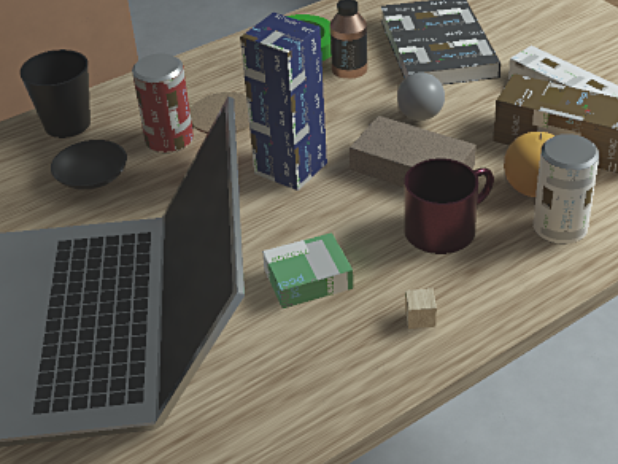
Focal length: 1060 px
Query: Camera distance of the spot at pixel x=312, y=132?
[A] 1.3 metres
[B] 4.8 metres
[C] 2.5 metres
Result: A
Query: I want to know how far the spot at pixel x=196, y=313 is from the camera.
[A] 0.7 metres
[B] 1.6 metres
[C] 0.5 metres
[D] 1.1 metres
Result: D
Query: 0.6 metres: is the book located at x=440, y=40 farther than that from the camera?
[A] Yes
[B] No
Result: A
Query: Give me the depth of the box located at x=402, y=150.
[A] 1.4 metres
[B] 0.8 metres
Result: A
